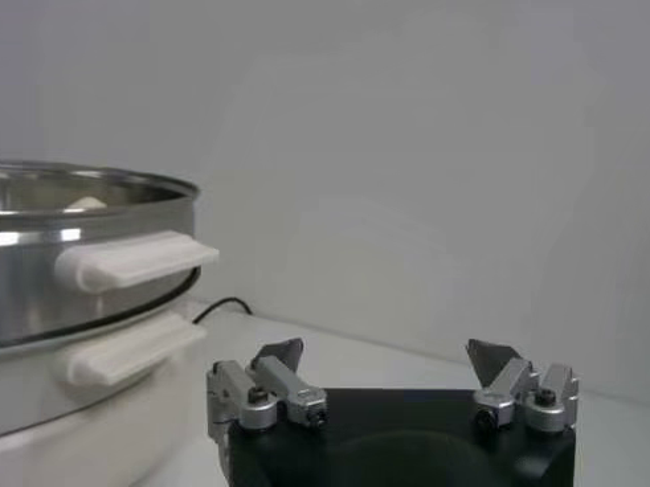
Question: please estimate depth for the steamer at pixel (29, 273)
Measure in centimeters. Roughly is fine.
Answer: approximately 25 cm

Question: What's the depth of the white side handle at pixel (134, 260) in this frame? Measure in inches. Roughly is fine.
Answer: approximately 10 in

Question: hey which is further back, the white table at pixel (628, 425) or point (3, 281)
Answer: the white table at pixel (628, 425)

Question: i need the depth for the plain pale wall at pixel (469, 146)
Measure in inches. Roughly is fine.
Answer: approximately 20 in

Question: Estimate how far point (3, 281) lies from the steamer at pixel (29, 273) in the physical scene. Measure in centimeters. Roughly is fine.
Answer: approximately 1 cm

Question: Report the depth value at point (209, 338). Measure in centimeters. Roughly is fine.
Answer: approximately 60 cm

